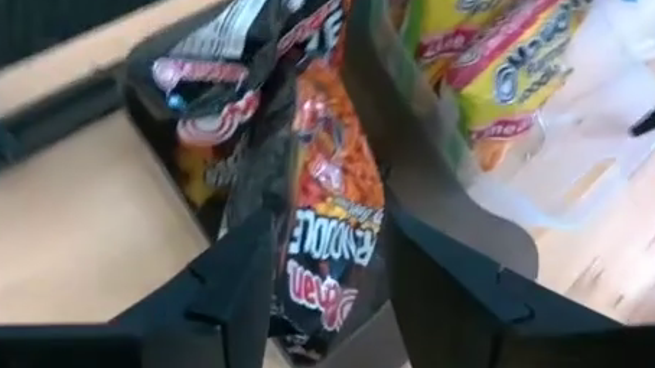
To end up at the yellow pack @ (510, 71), should the black Fire Noodle packet be nudged left or right?
A) right
B) left
A)

To steer the gripper away from the yellow pack, which vertical direction in the image is correct?
A) down
B) up
A)

